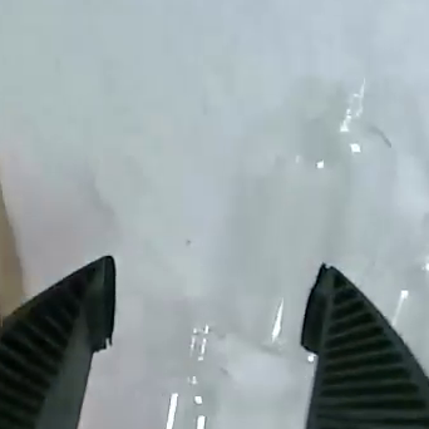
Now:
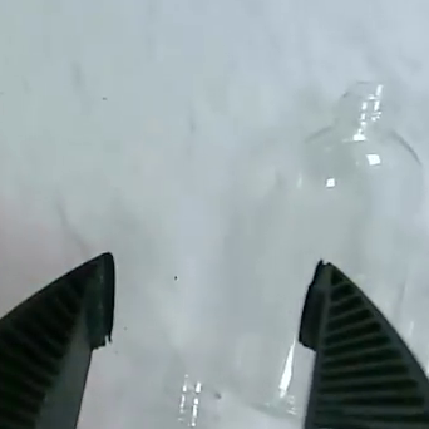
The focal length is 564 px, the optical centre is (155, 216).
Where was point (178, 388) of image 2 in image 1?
[190, 329]
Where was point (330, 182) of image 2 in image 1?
[320, 164]
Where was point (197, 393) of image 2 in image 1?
[205, 334]
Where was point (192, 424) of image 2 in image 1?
[200, 359]
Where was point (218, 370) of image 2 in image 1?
[222, 317]
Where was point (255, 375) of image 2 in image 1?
[252, 322]
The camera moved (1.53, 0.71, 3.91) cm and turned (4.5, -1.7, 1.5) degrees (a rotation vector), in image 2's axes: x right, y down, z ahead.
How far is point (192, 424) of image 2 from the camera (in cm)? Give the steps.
Same point in image 1: (200, 359)
Lens distortion: small
Without the rotation = (200, 359) rotated by (-4.5, 1.7, -1.5) degrees = (223, 406)
Disparity in x = 223 − 192 = 31 px
Pixels from centre = 223 − 155 = 68 px
Depth = (focal length × move right − pixels from centre × move ahead) ÷ disparity = (564 × 1.53 − 68 × 3.91) ÷ 31 = (862.92 − 265.88) ÷ 31 = 597.04 ÷ 31 = 19.3 cm
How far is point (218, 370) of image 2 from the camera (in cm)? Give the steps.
Same point in image 1: (222, 317)
Lens distortion: small
Without the rotation = (222, 317) rotated by (-4.5, 1.7, -1.5) degrees = (244, 362)
Disparity in x = 244 − 218 = 26 px
Pixels from centre = 244 − 155 = 89 px
Depth = (focal length × move right − pixels from centre × move ahead) ÷ disparity = (564 × 1.53 − 89 × 3.91) ÷ 26 = (862.92 − 347.99) ÷ 26 = 514.93 ÷ 26 = 19.8 cm
